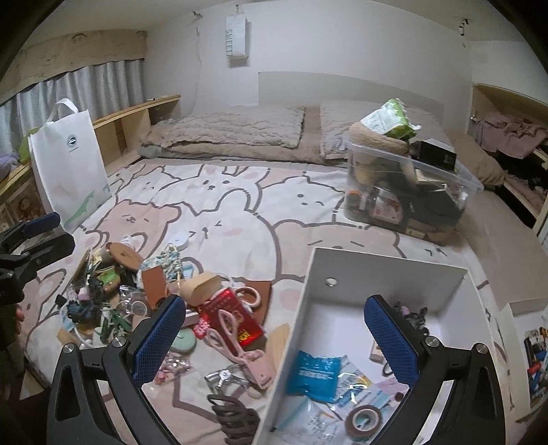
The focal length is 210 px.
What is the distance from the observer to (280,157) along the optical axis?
84.3 cm

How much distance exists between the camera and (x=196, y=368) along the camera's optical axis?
25.1 centimetres

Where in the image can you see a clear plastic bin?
(410,185)

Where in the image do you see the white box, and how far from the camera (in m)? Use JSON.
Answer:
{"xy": [386, 266], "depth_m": 0.274}

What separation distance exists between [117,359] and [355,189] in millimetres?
550

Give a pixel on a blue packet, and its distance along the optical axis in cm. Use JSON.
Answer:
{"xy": [317, 372], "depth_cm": 23.4}

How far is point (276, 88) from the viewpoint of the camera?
102.2 centimetres

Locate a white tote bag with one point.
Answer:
(69,167)

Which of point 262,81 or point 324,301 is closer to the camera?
point 324,301

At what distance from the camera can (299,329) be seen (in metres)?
0.26

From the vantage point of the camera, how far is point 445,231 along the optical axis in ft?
1.41

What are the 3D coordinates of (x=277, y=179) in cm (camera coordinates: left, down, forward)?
(-0.7, -19.0, 70.0)

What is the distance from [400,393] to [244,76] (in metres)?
1.48

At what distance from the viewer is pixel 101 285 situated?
0.30 metres

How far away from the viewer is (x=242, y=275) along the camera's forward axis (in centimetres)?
39.7

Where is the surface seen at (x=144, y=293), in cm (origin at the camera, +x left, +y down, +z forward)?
(23.5, 10.4, 31.6)

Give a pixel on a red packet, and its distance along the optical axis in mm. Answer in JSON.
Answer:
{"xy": [238, 315], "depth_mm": 286}

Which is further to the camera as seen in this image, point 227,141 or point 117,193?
point 227,141

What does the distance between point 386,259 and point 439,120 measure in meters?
1.31

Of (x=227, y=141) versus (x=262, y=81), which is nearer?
(x=227, y=141)

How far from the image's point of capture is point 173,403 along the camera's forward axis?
0.20 m

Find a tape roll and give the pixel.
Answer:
[365, 419]

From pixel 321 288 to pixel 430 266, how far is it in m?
0.18
